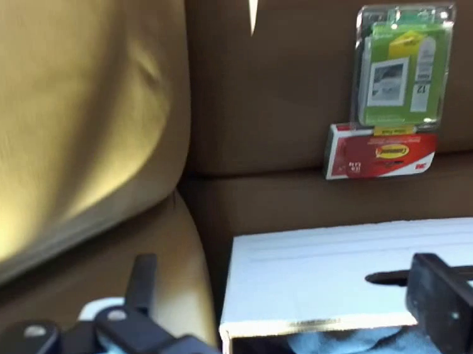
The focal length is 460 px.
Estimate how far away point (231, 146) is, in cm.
53.3
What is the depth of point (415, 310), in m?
0.16
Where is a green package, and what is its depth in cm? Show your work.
Location: (408, 39)
Edge pixels: (361, 63), (447, 70)
Span in the image = sqrt((447 - 361)**2 + (70 - 63)**2) = 86 px
Actual span ~ 8.6 cm
Depth = focal length * actual span / span in the image = 460 * 8.6 / 86 = 46.0 cm
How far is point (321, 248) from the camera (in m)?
0.45
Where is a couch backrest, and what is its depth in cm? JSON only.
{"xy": [271, 68], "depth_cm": 49.9}
